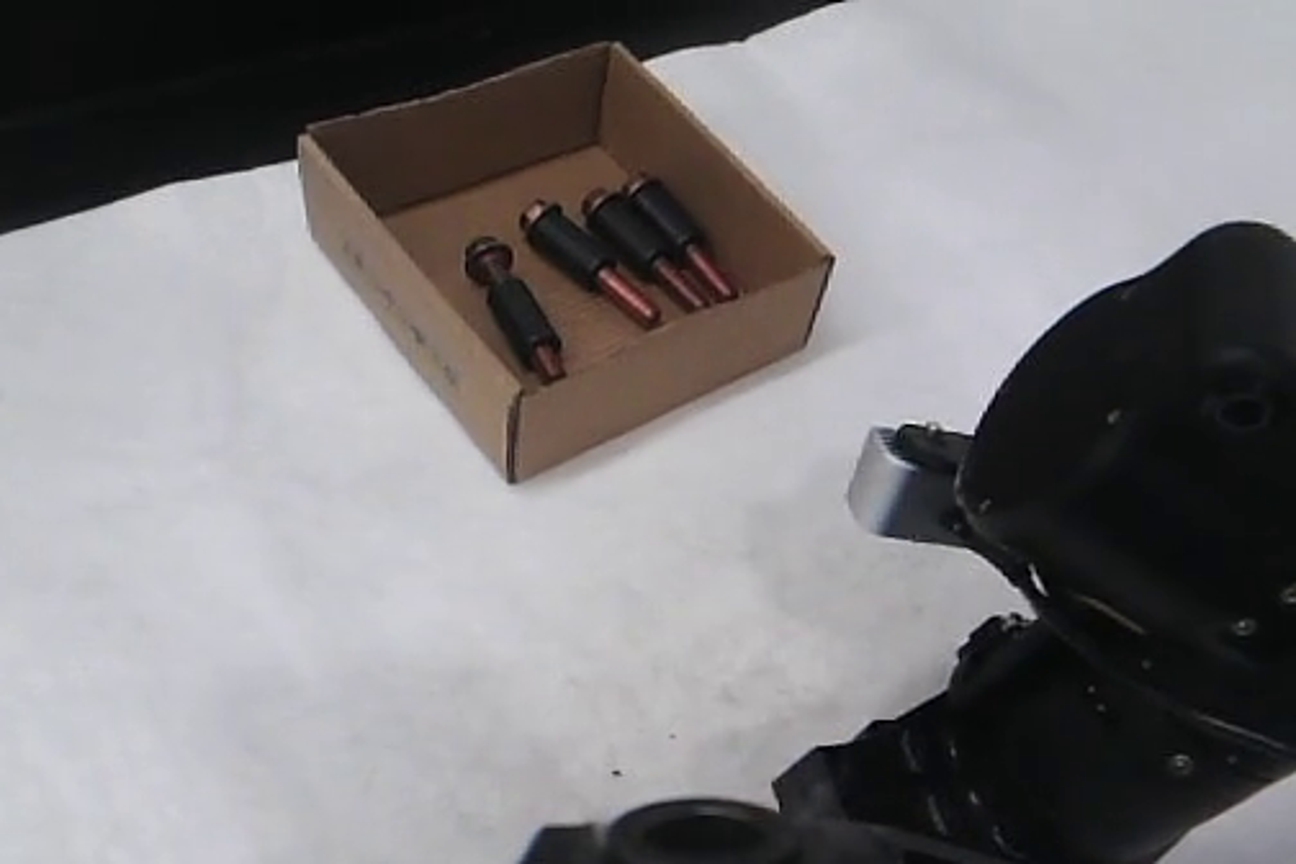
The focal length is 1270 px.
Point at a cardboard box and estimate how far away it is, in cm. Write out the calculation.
Location: (407, 181)
Opposite edges: (380, 321), (728, 155)
Size in pixels = sqrt((728 - 380)^2 + (321 - 155)^2) = 386 px
Actual size ≈ 15.7 cm
Depth = focal length * actual size / size in pixels = 1270 * 15.7 / 386 = 51.7 cm
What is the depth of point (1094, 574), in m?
0.250
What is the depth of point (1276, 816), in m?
0.438
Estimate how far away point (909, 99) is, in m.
0.625
